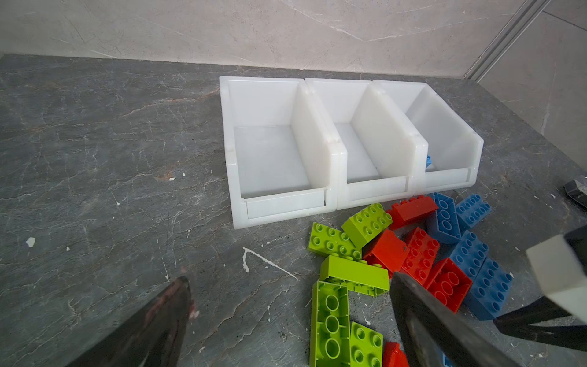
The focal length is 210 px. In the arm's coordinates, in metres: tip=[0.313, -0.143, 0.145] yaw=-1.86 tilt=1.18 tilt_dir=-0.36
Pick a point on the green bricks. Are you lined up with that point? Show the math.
Green bricks: pixel (352, 273)
Where the gripper would land if lowered straight down: (269, 329)
Gap right in the image ≈ 0.079 m
Gap up in the image ≈ 0.041 m
Image right, in the arm's axes = (cos(yaw), sin(yaw)) = (cos(-1.86), sin(-1.86)) = (-0.285, -0.958)
Image up, in the arm's axes = (-sin(yaw), cos(yaw)) = (0.958, -0.285)
Move = gap right × image right + gap up × image up = 0.079 × (-0.285, -0.958) + 0.041 × (0.958, -0.285) = (0.017, -0.087) m
New position = tip + move = (0.313, -0.143) + (0.017, -0.087) = (0.330, -0.230) m
Distance to move = √(0.017² + (-0.087)²) = 0.089 m
Lined up (within 0.02 m)? 0.089 ≥ 0.02, so no
